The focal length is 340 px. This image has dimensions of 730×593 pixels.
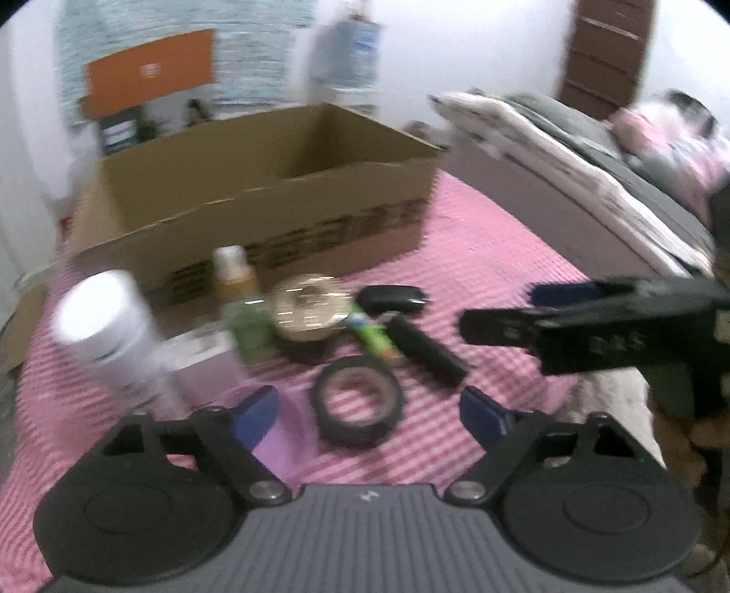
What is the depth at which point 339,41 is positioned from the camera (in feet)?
4.319

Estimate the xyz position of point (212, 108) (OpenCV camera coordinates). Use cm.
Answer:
(-52.3, -68.9, 93.6)

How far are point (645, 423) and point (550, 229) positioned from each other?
50.4cm

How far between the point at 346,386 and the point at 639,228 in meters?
0.560

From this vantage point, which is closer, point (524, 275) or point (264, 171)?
point (524, 275)

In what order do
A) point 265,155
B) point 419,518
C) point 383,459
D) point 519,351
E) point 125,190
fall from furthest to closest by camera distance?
point 265,155
point 125,190
point 519,351
point 383,459
point 419,518

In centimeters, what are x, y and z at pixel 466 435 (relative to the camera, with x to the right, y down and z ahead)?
(6.9, 8.5, 21.1)

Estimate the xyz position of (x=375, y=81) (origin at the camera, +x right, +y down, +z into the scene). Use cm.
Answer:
(5.9, -119.6, 149.8)

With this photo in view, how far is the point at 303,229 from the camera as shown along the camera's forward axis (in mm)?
242

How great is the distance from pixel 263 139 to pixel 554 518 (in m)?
0.441

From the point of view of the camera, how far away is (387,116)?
184.0 cm

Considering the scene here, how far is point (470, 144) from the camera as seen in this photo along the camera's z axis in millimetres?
733

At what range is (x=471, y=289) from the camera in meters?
0.311

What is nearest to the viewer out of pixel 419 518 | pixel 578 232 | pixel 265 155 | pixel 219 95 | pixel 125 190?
pixel 419 518

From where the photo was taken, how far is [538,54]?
1.838 meters

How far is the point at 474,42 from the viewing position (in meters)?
1.632

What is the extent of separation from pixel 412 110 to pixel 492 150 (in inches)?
59.78

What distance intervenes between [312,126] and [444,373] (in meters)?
0.348

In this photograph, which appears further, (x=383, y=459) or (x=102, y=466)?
(x=383, y=459)

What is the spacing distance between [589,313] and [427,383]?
0.140 metres

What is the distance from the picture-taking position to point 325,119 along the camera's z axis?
394mm

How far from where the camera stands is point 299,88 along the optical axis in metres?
1.541

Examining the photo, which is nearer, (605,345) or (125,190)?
(605,345)
